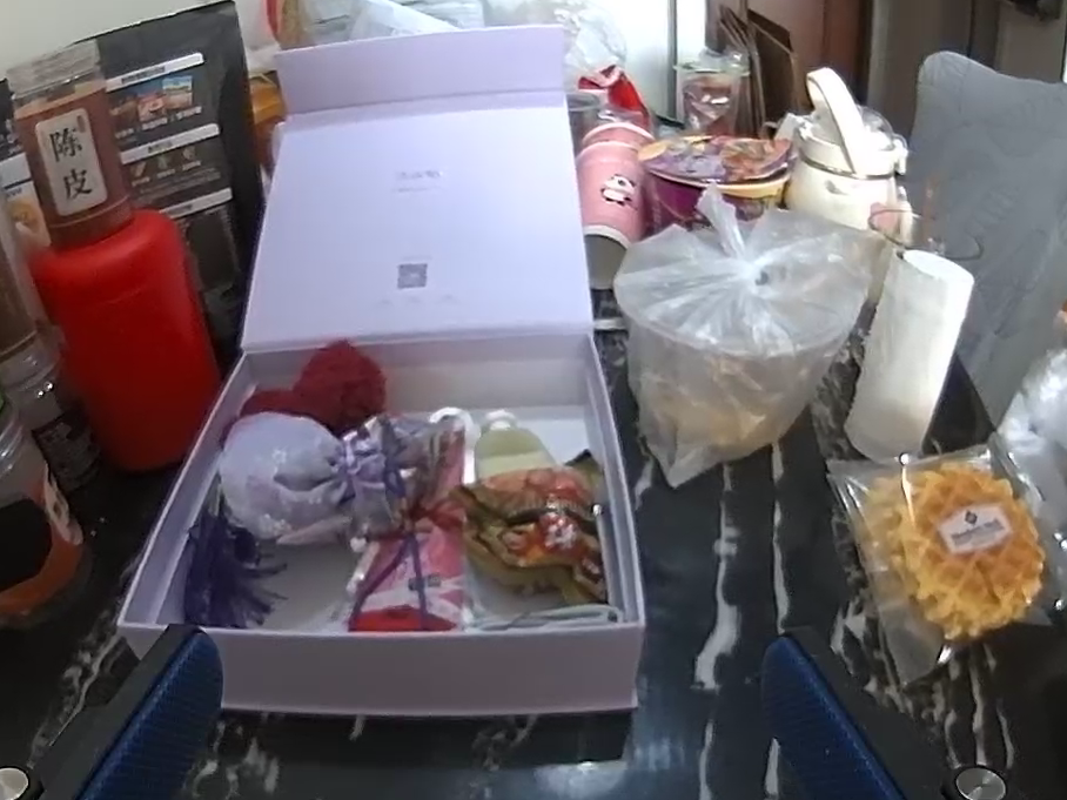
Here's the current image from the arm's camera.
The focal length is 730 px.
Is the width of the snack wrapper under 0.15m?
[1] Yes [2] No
[1]

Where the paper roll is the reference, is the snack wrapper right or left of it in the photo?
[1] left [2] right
[1]

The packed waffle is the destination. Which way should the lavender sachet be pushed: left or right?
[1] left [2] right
[2]

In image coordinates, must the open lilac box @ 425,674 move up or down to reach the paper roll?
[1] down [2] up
[2]

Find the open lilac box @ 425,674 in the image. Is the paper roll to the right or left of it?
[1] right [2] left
[1]

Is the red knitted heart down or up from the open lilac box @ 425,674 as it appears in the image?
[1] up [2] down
[1]

